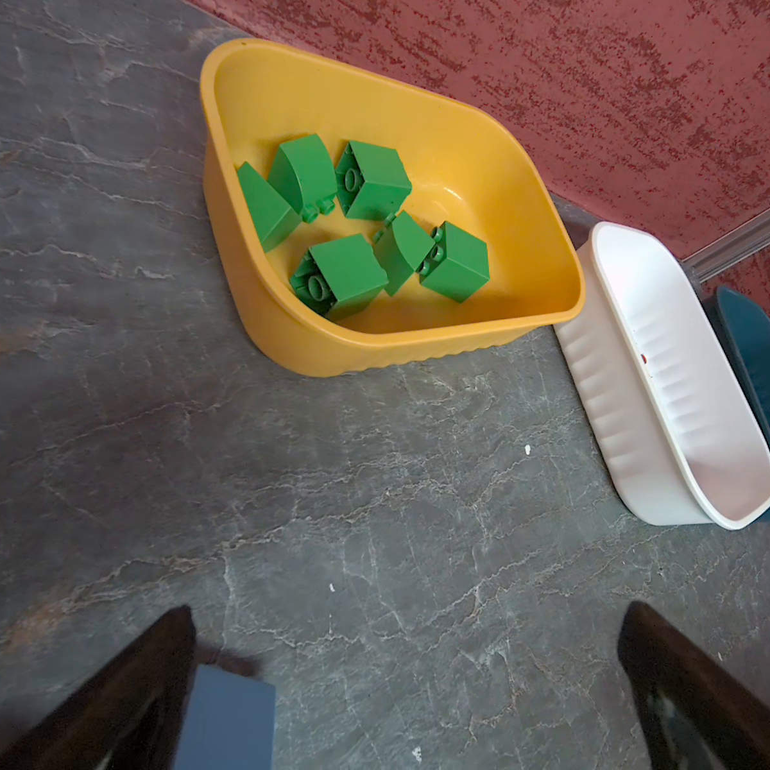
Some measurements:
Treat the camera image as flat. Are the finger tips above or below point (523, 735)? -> above
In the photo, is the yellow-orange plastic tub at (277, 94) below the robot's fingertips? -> no
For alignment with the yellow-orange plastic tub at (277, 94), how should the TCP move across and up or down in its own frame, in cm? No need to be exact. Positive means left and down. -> [7, -11]
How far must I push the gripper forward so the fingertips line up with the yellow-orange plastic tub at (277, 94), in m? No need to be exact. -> 0.22
